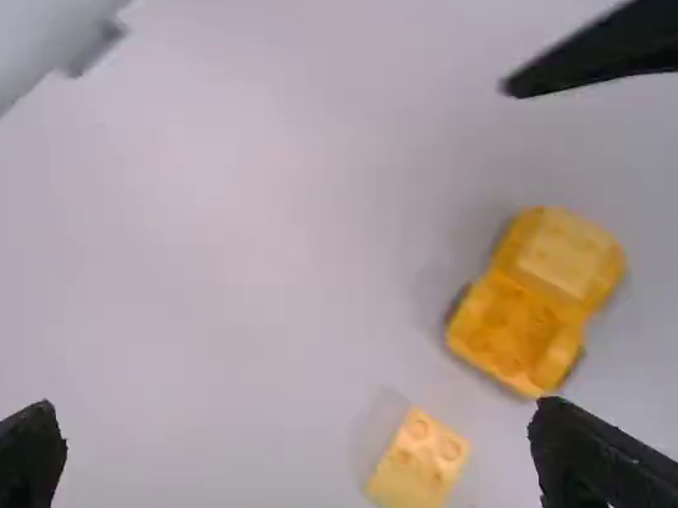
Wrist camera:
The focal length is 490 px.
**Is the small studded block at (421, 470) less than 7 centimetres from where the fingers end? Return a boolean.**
false

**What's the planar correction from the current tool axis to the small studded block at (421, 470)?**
right 5.7 centimetres and down 11.4 centimetres

